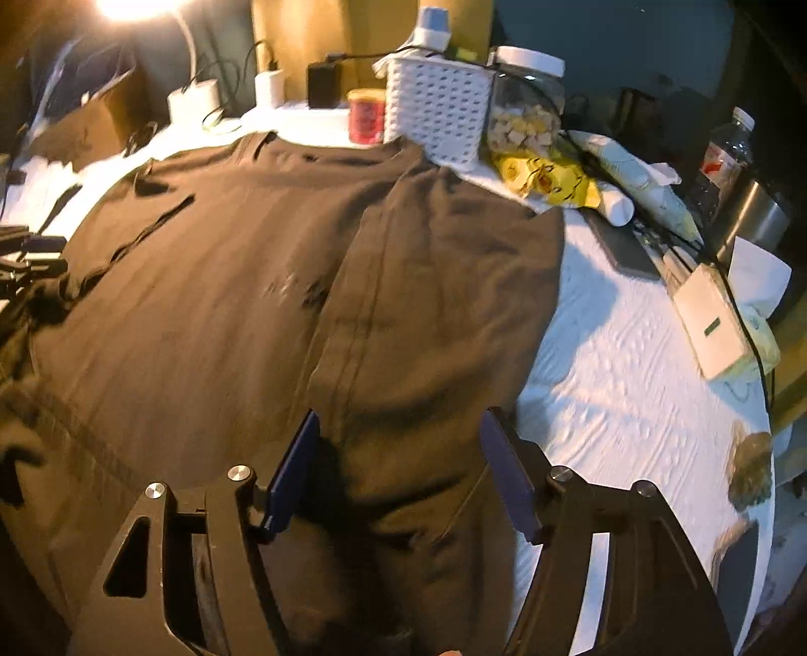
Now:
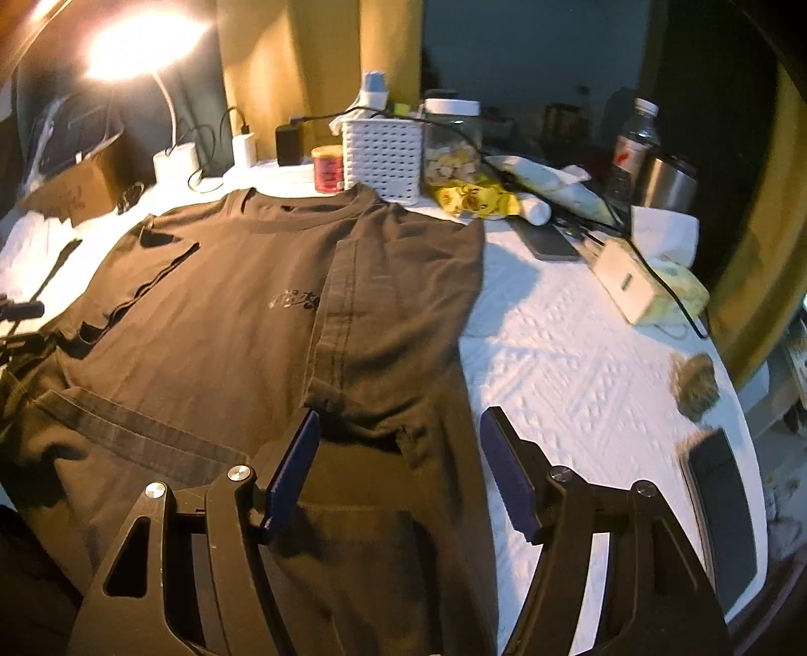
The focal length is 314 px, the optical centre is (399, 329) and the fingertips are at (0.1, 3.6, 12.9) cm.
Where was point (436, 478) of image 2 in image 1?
[453, 602]
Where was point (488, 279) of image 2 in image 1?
[562, 294]
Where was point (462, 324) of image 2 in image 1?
[528, 361]
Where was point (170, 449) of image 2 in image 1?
[119, 485]
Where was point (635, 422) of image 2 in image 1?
[689, 511]
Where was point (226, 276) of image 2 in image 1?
[217, 244]
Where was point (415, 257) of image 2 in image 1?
[468, 245]
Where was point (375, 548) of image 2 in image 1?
out of view
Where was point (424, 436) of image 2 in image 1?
[450, 546]
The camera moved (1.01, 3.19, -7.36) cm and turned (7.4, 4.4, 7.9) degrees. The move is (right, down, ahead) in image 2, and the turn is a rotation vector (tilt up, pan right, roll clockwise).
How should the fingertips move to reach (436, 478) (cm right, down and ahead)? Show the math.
In image 1: (453, 602)
Lens distortion: too large to triangulate
Depth by eye ≈ 14.6 cm
Right of the camera ≈ 1.9 cm
Down from the camera ≈ 7.5 cm
From the fingertips = (right, down, depth) - fingertips = (1.9, 7.5, 14.6) - (0.1, 3.6, 12.9) = (1.8, 3.9, 1.7) cm
Between the fingers? no
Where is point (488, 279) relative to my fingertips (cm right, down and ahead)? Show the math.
In image 1: (562, 294)
Lens distortion: too large to triangulate
Depth by eye ≈ 27.8 cm
Right of the camera ≈ 8.2 cm
Down from the camera ≈ -4.6 cm
From the fingertips = (right, down, depth) - fingertips = (8.2, -4.6, 27.8) - (0.1, 3.6, 12.9) = (8.1, -8.2, 14.9) cm
Between the fingers? no
